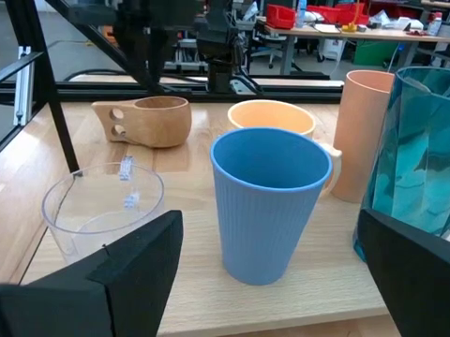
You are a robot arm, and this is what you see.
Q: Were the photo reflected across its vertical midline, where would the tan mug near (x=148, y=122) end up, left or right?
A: right
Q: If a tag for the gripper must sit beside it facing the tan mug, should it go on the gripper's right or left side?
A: left
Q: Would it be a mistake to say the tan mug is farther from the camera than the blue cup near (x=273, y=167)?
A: no
